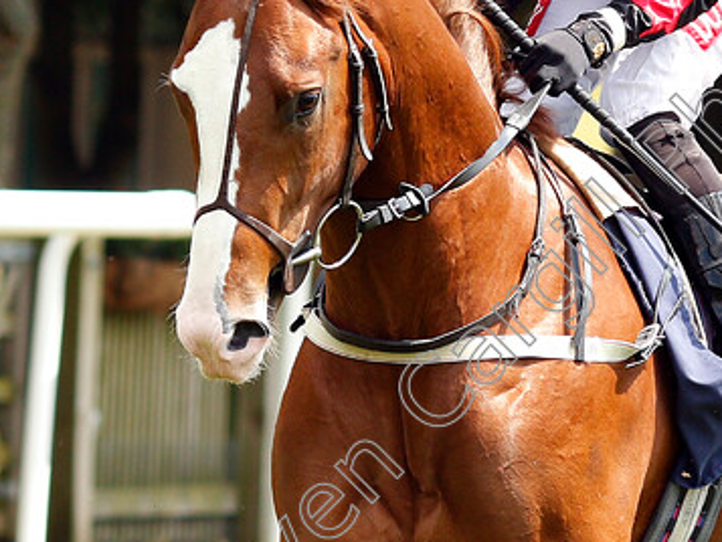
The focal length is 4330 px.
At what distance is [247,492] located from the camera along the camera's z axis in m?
18.3

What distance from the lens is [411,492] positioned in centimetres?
667

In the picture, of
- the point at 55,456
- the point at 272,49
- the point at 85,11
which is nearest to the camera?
the point at 272,49

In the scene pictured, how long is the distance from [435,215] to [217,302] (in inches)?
41.3

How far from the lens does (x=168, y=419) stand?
18469 millimetres

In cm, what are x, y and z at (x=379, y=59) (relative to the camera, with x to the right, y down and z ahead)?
(3, -32, 647)

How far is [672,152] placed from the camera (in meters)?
7.66

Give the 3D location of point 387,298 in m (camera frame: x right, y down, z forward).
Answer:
(0.04, 0.04, 6.71)

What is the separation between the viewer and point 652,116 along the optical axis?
7.82 meters

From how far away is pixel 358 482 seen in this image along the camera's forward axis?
6.67m

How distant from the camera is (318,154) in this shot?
6.11 meters

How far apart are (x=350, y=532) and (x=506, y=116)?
88cm

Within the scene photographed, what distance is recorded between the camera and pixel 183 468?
730 inches

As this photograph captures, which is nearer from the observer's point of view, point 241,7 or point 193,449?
point 241,7

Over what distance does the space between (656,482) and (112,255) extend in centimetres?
1090

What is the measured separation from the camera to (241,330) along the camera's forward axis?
5.71 m

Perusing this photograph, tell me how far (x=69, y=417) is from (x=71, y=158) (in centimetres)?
1378

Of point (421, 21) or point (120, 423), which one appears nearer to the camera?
point (421, 21)

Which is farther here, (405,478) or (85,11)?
(85,11)

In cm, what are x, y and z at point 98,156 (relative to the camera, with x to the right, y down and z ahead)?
(-189, -82, 3110)

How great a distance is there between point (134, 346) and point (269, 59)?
40.7 feet

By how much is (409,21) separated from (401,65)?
0.09 metres

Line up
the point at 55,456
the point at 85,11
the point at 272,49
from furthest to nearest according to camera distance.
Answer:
the point at 85,11 > the point at 55,456 > the point at 272,49
